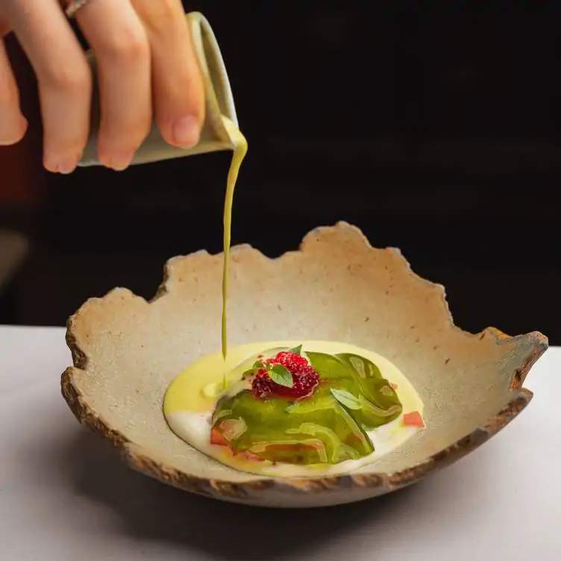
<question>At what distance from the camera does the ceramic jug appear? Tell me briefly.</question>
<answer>The camera is 54.2 centimetres from the ceramic jug.</answer>
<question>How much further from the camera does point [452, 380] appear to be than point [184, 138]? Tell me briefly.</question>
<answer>Just about 13.0 centimetres.</answer>
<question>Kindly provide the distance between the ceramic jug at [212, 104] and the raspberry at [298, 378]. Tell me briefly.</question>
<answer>My estimate is 14.0 centimetres.</answer>
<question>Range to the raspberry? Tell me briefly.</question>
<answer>Depth: 62.1 centimetres.</answer>
